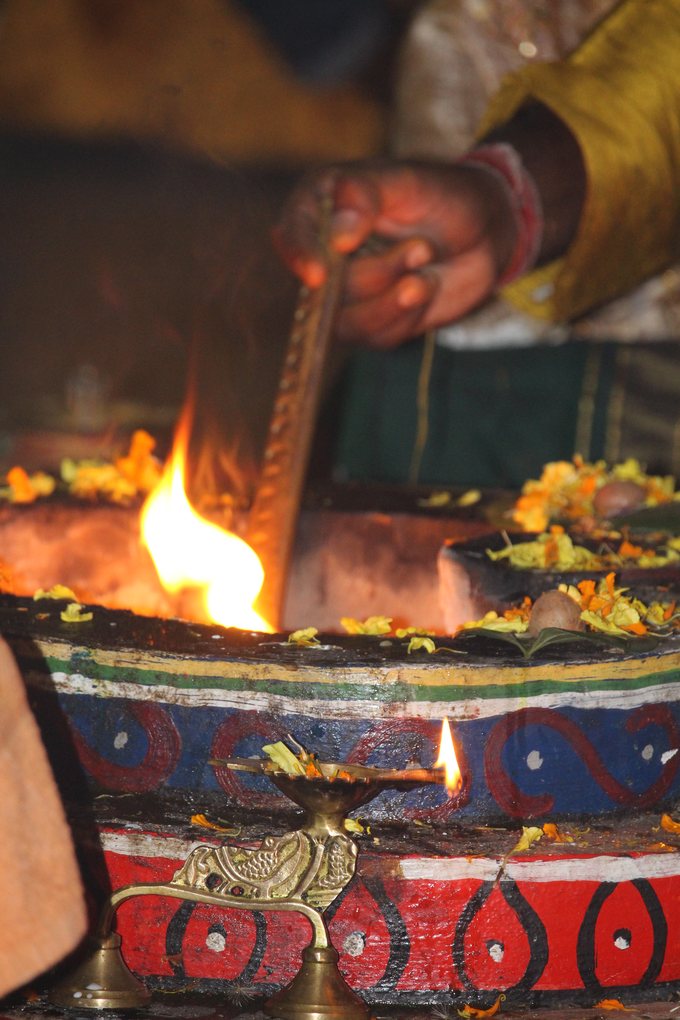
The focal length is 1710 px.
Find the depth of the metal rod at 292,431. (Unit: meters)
0.79
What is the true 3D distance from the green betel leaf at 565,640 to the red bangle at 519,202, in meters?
0.29
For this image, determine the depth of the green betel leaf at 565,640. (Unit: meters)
0.66
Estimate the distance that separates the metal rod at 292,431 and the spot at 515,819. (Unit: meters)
0.23
